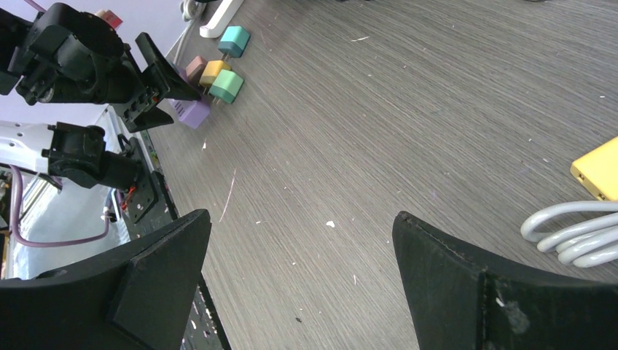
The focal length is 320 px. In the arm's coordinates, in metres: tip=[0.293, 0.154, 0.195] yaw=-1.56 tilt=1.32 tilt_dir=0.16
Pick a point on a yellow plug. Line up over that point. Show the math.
Yellow plug: at (595, 167)
Where the gripper would land: (401, 264)
Error right in the image ≈ 0.152 m
Error up in the image ≈ 0.049 m
Image right, in the arm's axes = (cos(yaw), sin(yaw)) = (cos(-1.56), sin(-1.56)) = (0.011, -1.000)
Image up, in the arm's axes = (-sin(yaw), cos(yaw)) = (1.000, 0.011)
Move = error right × image right + error up × image up = 0.152 × (0.011, -1.000) + 0.049 × (1.000, 0.011) = (0.051, -0.151) m
Target = tip + move = (0.293, 0.154) + (0.051, -0.151) = (0.344, 0.003) m
Length of the move = √(0.051² + (-0.151)²) = 0.159 m
Lined up before the move (within 0.02 m)? 0.159 ≥ 0.02, so no
